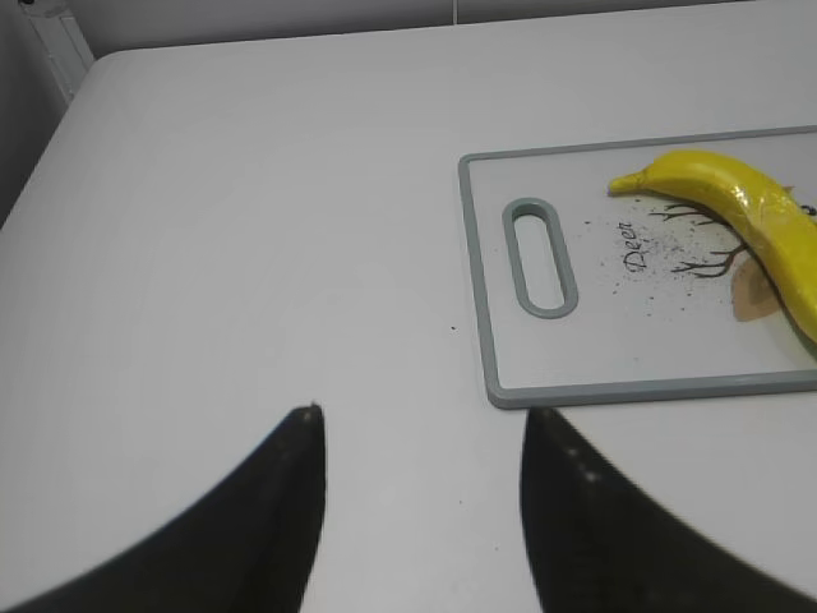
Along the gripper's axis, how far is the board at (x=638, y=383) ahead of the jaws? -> 9.0in
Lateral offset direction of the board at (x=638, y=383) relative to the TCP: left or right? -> right
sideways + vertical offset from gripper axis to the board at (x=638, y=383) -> 5.1in to the right, then 4.3in down
